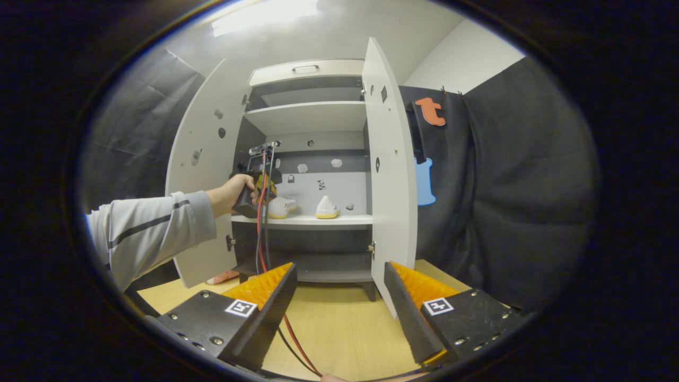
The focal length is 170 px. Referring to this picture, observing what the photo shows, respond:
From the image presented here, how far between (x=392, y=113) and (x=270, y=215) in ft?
1.459

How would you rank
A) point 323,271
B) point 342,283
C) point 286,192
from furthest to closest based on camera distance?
point 286,192 > point 342,283 > point 323,271

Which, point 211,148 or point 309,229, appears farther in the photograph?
point 309,229

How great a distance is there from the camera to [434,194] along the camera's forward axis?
87.6cm

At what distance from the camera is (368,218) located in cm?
48.0

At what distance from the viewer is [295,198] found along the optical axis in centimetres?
75.6

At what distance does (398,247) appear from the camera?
257mm

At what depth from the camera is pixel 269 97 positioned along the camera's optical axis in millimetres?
650

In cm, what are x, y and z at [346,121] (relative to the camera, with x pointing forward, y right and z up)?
(68.6, 2.7, 37.0)

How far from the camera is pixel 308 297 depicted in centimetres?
47.9

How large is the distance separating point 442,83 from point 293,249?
83.04 inches

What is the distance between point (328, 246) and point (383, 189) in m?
0.454

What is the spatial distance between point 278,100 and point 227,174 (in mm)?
515

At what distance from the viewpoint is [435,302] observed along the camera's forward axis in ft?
0.215

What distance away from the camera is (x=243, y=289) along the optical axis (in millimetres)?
88

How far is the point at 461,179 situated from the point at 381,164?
780mm

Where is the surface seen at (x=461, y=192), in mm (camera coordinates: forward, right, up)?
(836, 731, 16)

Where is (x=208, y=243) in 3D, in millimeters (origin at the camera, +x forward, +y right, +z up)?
(340, -358, -150)

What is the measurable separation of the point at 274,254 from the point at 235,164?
423 mm

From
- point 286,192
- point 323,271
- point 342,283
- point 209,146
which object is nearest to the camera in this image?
point 209,146

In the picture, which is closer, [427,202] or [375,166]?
[375,166]

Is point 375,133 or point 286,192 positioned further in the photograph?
point 286,192

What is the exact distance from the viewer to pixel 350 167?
2.511 feet
